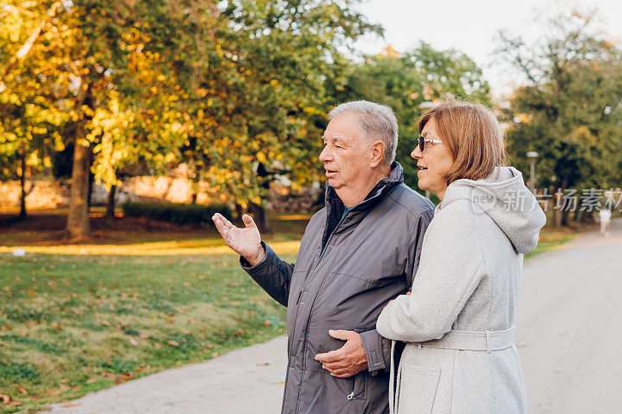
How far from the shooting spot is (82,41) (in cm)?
1512

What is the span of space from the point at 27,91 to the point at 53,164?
38.4ft

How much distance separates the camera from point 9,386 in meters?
5.90

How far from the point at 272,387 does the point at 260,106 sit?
1403cm

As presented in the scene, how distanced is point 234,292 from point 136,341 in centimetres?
366

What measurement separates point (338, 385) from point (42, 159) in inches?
711

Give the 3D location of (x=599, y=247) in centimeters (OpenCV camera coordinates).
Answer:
(1094, 155, 2429)

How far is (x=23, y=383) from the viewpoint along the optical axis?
19.8 feet

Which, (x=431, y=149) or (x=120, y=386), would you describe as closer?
(x=431, y=149)

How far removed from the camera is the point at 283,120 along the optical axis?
63.4 ft

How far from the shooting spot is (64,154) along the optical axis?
1124 inches

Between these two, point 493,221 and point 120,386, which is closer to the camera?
point 493,221

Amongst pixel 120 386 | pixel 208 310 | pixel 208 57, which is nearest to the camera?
pixel 120 386

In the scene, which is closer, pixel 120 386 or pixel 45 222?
pixel 120 386

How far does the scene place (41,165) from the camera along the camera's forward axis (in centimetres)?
1920

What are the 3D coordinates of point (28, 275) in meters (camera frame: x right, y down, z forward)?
(-5.14, 1.24, 11.78)

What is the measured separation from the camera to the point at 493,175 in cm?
222

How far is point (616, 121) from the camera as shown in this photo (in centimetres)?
3791

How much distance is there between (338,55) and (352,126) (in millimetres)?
20518

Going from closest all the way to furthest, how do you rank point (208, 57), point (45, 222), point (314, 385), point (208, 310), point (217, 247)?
point (314, 385) < point (208, 310) < point (208, 57) < point (217, 247) < point (45, 222)

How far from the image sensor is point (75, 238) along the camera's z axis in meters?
21.4

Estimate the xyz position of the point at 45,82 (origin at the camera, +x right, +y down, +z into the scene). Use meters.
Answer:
(-7.42, -3.47, 18.03)

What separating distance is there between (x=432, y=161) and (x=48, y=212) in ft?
106
